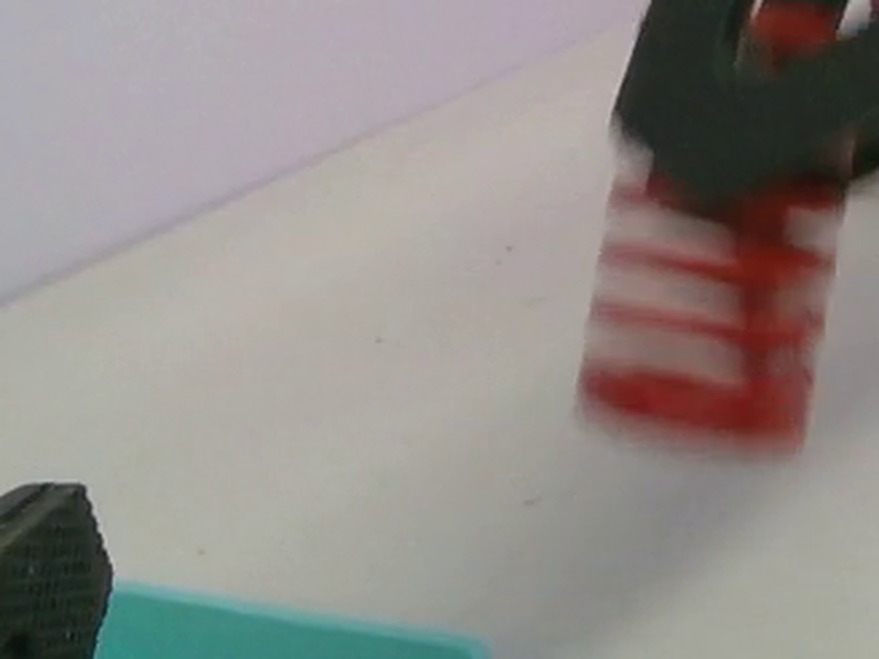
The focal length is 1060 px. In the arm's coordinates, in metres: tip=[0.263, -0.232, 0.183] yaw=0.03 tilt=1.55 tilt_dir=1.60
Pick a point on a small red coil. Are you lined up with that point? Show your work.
Small red coil: pixel (706, 314)
Spot straight below the gripper: below the picture
Error right in the picture: about 0.015 m
Error up in the picture: about 0.038 m
Picture right, in the arm's axes = (cos(yaw), sin(yaw)) = (cos(0.03), sin(0.03)) = (1.000, 0.030)
Picture up, in the arm's axes = (-sin(yaw), cos(yaw)) = (-0.030, 1.000)
Move = error right * picture right + error up * picture up = 0.015 * (1.000, 0.030) + 0.038 * (-0.030, 1.000) = (0.014, 0.038) m
Target = tip + move = (0.263, -0.232) + (0.014, 0.038) = (0.277, -0.194) m
Distance to move = sqrt(0.014^2 + 0.038^2) = 0.040 m
Lined up (within 0.02 m)? 0.040 >= 0.02, so no
